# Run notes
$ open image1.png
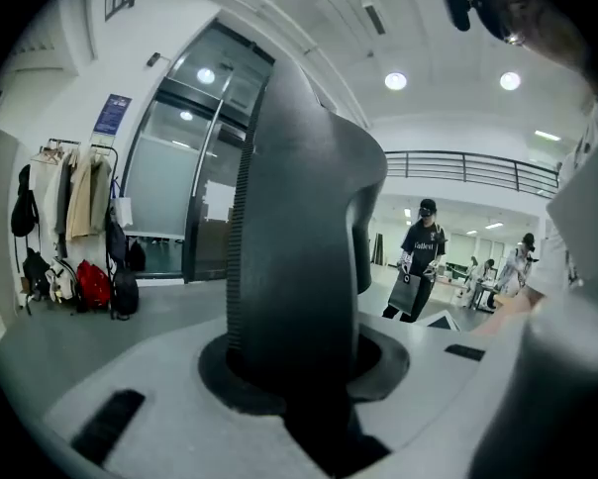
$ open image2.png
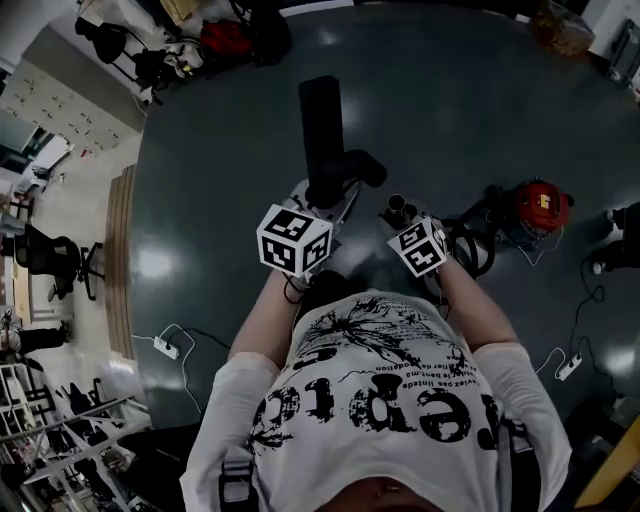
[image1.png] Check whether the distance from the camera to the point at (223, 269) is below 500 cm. yes
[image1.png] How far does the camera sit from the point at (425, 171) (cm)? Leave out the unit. 314
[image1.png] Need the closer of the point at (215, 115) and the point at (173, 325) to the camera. point at (173, 325)
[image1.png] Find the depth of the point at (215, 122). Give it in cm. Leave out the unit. 172
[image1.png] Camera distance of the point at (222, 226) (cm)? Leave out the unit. 228
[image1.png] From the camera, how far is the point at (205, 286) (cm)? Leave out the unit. 201
